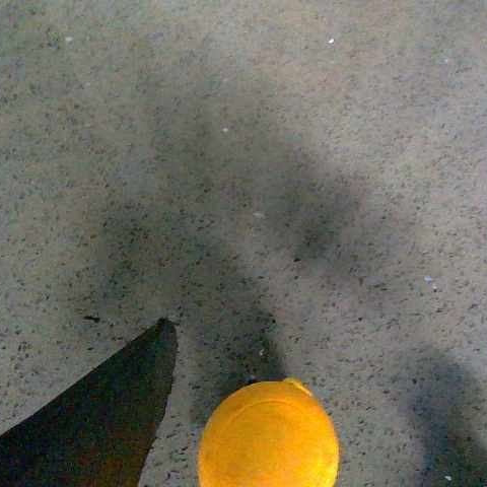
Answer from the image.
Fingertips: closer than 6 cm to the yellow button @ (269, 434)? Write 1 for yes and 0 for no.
1

